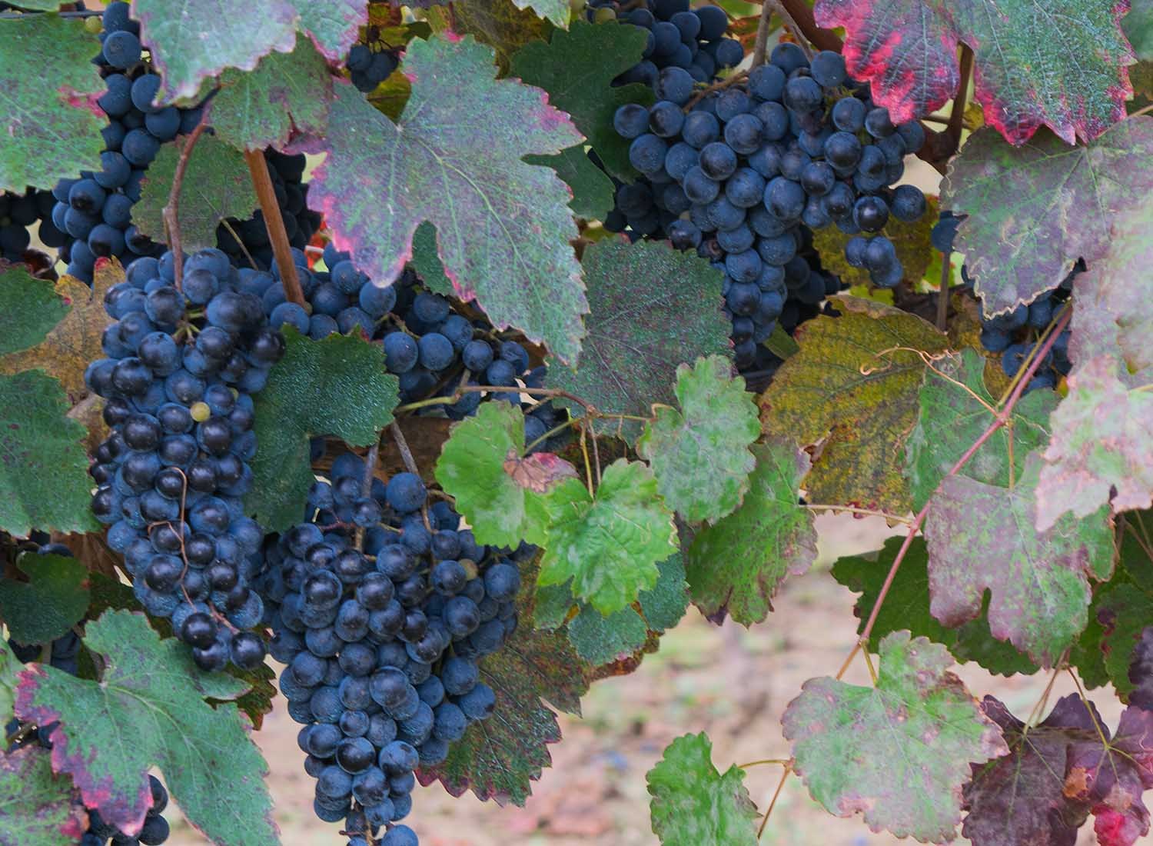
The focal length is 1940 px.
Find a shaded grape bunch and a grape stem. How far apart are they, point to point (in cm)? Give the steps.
Shaded grape bunch: pixel (184, 447), depth ≈ 73.0 cm
Grape stem: pixel (274, 225), depth ≈ 78.2 cm
Difference across the image ≈ 9.3 cm
Depth difference = 78.2 - 73.0 = 5.2 cm
Distance = √(difference across the image² + depth difference²) = √(9.3² + 5.2²) = 10.7 cm
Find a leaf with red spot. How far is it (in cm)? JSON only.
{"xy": [461, 189], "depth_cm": 73.9}
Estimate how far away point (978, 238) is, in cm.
80.1
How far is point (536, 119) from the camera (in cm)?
75.4
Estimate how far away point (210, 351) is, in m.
0.733
